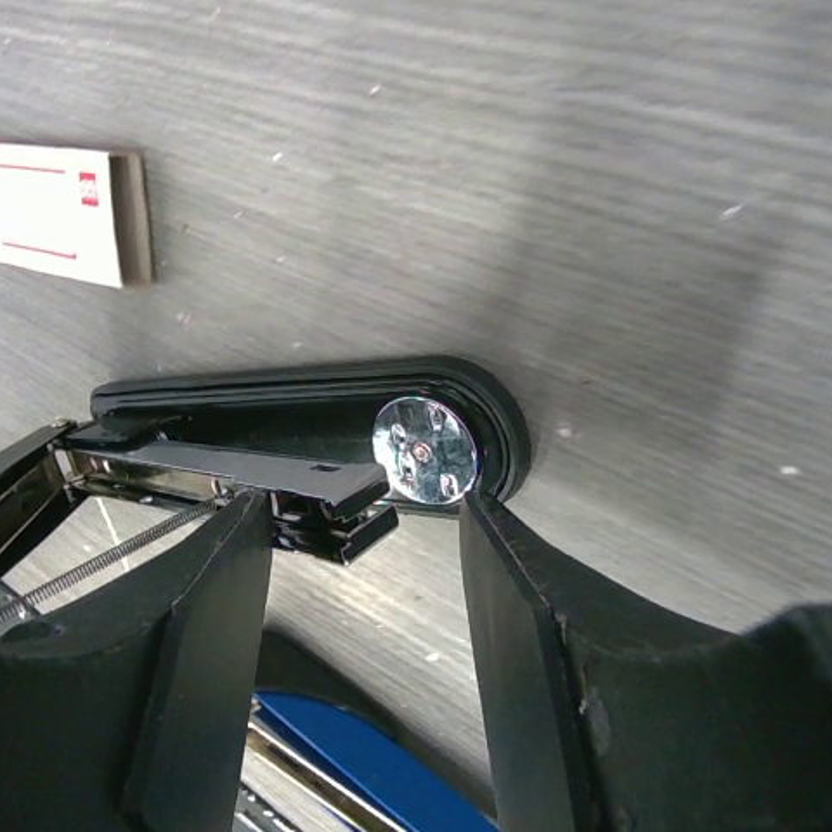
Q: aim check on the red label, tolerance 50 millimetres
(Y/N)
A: N
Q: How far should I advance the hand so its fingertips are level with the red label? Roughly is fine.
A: 96 millimetres
